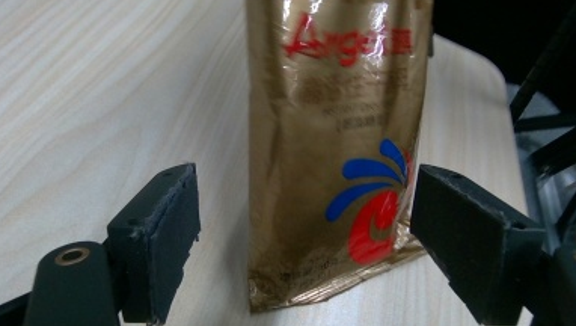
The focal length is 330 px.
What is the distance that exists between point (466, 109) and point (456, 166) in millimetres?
61

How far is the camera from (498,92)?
0.274 metres

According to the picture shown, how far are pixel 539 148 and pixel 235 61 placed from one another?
1.448 m

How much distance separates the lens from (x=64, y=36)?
0.585 feet

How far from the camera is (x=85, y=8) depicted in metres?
0.193

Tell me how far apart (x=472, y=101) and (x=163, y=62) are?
0.745 ft

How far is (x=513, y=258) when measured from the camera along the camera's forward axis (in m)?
0.067

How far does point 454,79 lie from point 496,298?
0.236 metres

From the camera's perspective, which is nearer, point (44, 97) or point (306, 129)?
point (306, 129)

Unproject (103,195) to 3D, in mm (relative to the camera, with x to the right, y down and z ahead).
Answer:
(-82, 14, 141)

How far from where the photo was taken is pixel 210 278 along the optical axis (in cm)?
13.7

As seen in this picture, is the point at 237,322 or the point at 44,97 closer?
the point at 237,322

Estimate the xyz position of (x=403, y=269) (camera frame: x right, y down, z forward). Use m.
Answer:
(0.058, 0.053, 0.165)

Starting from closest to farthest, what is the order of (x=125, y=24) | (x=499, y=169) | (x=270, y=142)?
(x=270, y=142)
(x=125, y=24)
(x=499, y=169)

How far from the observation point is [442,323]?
15.7 cm

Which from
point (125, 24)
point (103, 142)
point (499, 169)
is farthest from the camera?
point (499, 169)

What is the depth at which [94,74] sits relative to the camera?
172mm

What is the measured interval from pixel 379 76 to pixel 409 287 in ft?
0.349

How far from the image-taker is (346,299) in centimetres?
14.9

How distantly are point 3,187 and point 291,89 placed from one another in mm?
126

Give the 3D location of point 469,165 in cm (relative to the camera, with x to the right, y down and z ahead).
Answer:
(12.0, 0.1, 21.9)

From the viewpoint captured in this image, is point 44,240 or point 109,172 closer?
point 44,240

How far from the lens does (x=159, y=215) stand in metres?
0.070
